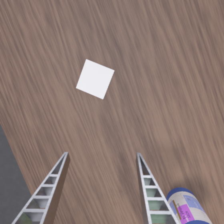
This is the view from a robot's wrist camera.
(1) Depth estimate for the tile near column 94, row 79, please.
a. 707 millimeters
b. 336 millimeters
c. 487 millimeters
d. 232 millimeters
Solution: b
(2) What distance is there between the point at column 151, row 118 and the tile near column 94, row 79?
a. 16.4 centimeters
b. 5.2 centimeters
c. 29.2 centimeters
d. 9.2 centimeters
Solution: a
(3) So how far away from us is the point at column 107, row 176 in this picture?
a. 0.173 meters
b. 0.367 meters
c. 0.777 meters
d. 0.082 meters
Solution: b
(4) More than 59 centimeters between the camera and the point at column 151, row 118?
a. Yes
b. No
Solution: b
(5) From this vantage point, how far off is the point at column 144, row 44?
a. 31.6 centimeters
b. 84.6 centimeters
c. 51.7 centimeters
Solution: a
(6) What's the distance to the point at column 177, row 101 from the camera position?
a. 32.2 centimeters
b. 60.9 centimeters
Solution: a
